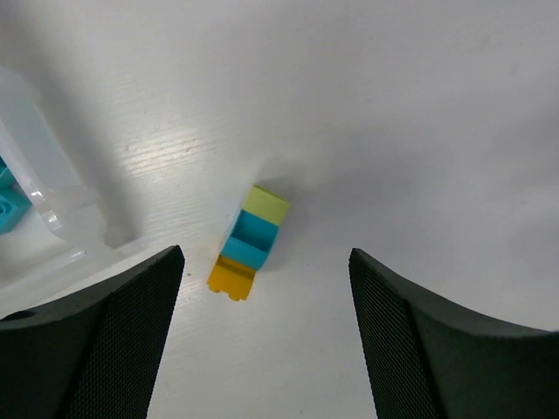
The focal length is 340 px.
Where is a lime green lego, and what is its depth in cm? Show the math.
Pixel: (263, 204)
Edges: (248, 196), (285, 214)
Apparent size = √((285 - 248)² + (214 - 196)²) = 41 px
Physical size ≈ 3.1 cm
Distance = focal length × physical size / apparent size = 340 × 3.1 / 41 = 25.7 cm
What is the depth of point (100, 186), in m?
0.29
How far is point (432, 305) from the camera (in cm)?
8.6
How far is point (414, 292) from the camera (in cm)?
9.5
